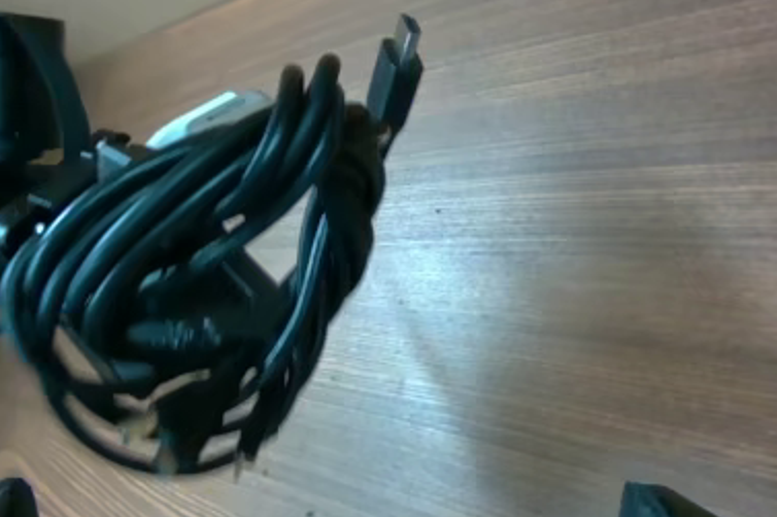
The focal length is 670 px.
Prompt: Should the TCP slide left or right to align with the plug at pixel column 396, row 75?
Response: Right.

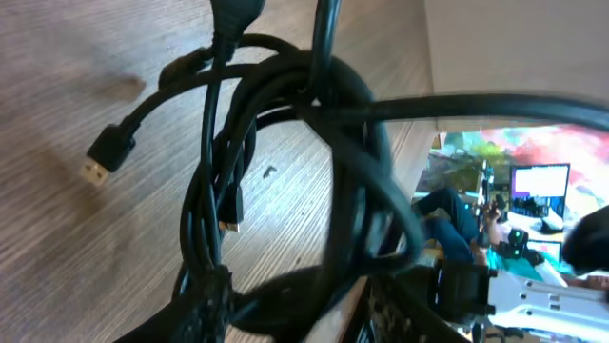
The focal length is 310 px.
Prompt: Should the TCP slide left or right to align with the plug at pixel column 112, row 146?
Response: Left.

